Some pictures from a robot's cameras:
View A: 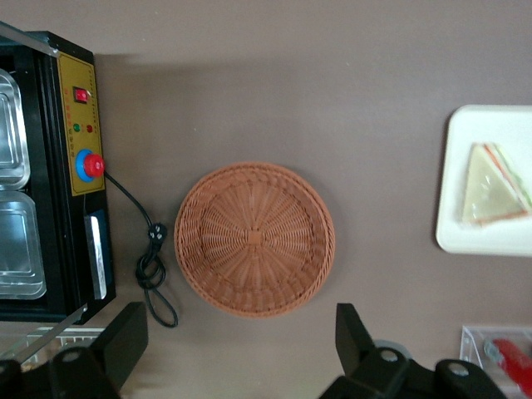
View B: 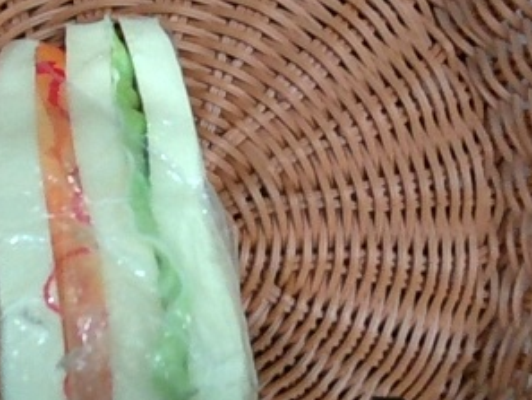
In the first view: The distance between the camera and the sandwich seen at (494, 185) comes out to 23 inches.
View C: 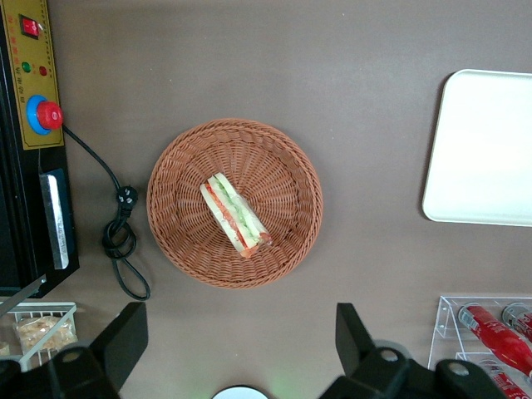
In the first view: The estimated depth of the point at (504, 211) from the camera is 23 inches.
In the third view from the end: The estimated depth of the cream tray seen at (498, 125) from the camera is 22 inches.
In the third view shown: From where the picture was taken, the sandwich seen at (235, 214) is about 20 inches away.
